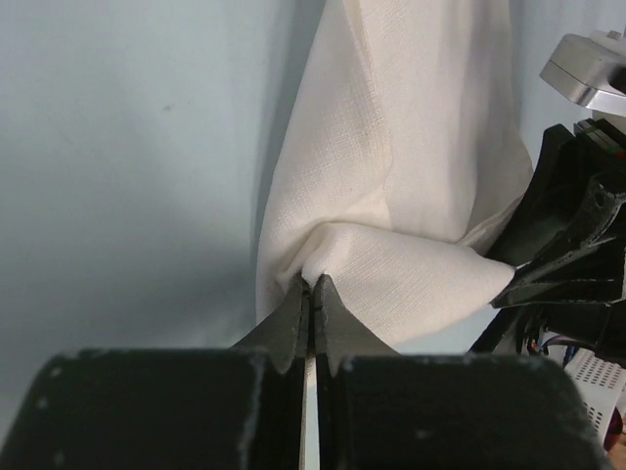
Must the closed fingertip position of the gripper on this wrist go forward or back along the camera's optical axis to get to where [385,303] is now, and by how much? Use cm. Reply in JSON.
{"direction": "forward", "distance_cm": 2.9}

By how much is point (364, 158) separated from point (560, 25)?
1.016ft

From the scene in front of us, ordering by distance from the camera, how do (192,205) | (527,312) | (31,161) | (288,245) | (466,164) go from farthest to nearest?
(527,312) → (466,164) → (288,245) → (192,205) → (31,161)

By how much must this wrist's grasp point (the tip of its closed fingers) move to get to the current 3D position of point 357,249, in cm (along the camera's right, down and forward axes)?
(1.9, -1.3, 1.4)

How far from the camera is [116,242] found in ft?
0.342

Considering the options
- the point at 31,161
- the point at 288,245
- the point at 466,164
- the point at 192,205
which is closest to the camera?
the point at 31,161

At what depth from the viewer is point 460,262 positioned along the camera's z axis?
0.216 metres

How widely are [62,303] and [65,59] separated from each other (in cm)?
5.9

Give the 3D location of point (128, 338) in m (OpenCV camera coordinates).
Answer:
(-0.056, 0.030, 0.113)

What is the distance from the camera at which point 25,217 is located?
0.088 meters

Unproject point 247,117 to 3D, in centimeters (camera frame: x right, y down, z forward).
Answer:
(-2.2, -4.0, 12.5)

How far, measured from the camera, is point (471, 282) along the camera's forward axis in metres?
0.221

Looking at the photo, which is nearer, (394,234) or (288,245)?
(288,245)

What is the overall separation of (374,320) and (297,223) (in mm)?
66

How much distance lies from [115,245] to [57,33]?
0.052 meters

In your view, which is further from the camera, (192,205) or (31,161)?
(192,205)

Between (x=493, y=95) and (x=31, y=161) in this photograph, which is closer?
(x=31, y=161)

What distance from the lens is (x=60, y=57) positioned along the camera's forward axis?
0.282 feet

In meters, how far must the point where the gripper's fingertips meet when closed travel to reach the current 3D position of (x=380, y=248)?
0.040

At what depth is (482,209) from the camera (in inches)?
10.95

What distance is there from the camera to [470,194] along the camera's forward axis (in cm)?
26.4

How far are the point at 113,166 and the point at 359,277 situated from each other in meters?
0.105

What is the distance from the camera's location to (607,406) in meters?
0.683

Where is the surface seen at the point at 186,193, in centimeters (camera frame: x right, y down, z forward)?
(-4.0, -1.4, 11.6)

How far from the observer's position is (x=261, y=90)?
0.127 meters

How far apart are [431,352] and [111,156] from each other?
0.854 ft

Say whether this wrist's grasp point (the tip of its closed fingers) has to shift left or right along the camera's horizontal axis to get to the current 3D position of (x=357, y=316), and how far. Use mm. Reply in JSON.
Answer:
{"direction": "right", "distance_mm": 20}
